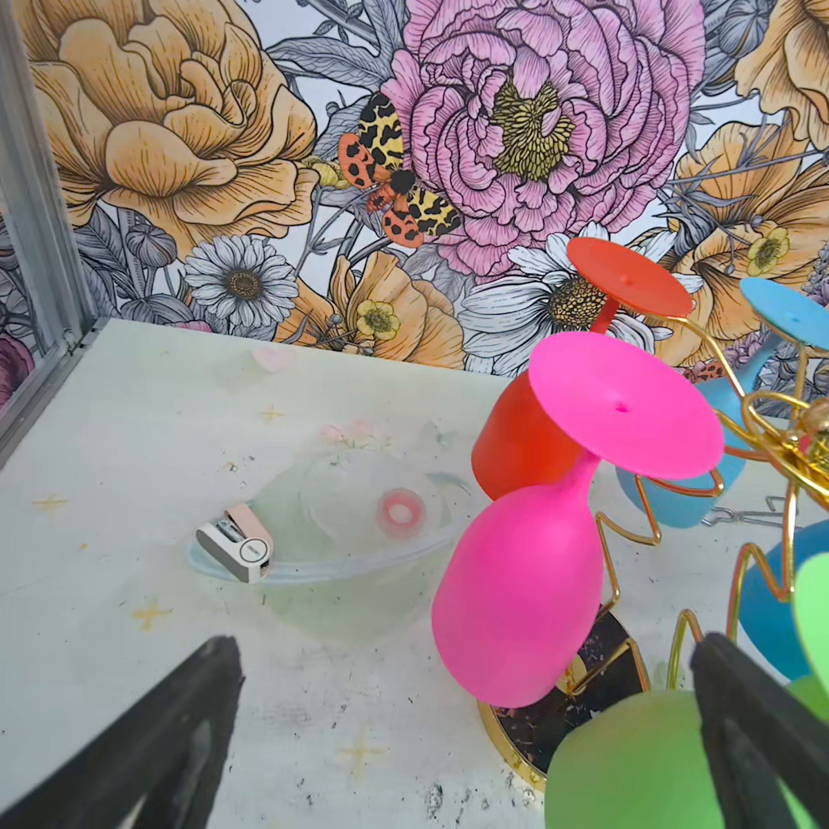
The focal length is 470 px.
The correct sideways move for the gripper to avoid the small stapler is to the right.
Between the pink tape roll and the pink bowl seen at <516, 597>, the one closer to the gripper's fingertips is the pink bowl.
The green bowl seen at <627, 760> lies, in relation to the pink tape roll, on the right side of it in the image.
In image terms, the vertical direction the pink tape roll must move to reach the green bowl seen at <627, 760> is down.
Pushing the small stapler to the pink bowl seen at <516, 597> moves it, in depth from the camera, closer
